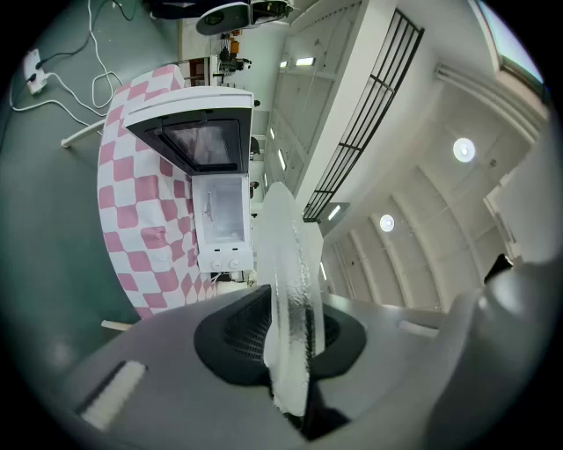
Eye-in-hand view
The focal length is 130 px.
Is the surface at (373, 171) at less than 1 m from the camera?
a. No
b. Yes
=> a
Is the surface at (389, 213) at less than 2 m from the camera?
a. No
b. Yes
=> a
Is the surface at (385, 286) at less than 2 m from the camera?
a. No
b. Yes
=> a
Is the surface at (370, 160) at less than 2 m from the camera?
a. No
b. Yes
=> a
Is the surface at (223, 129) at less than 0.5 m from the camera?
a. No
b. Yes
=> b
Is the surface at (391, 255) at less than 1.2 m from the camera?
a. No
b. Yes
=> a
